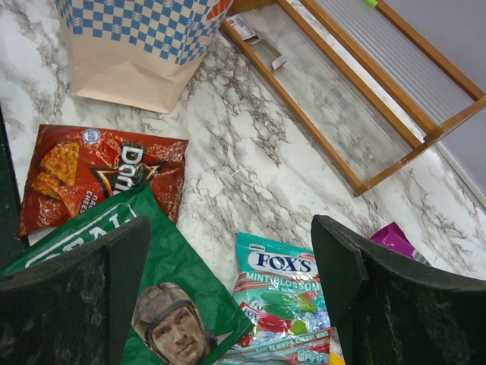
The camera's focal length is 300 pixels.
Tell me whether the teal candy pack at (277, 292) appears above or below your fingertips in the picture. below
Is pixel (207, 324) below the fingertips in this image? yes
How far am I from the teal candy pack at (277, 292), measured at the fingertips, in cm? 26.6 cm
